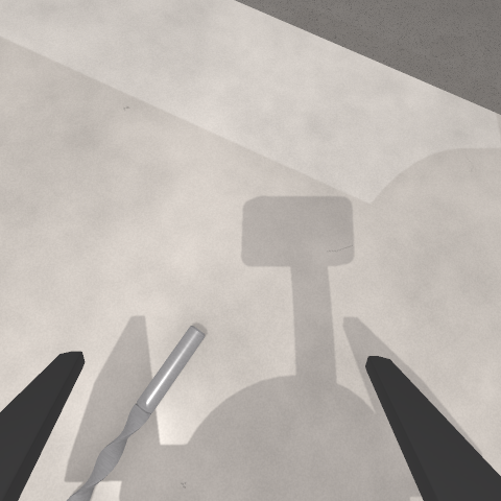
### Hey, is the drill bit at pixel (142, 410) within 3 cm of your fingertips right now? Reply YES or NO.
NO

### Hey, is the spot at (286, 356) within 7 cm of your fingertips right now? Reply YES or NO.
YES

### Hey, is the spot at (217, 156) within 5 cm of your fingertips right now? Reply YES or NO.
NO

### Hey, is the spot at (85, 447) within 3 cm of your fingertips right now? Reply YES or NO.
NO

